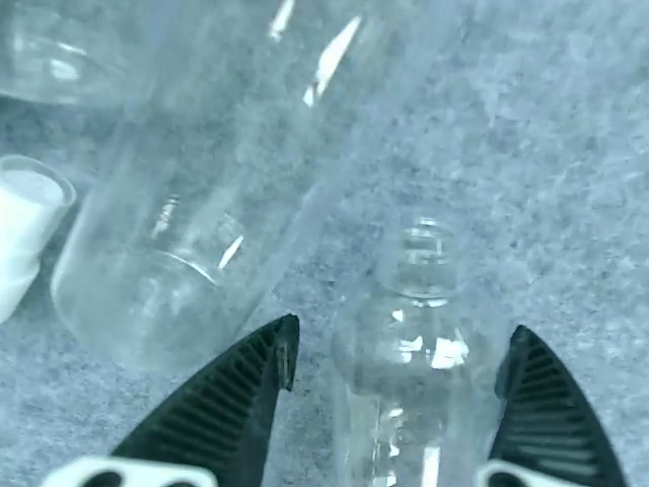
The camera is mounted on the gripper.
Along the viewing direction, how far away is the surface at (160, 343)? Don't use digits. thirteen centimetres
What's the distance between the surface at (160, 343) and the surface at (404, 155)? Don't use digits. nine centimetres
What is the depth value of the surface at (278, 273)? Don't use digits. twelve centimetres
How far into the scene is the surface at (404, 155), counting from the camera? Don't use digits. eleven centimetres
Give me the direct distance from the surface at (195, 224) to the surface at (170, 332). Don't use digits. four centimetres
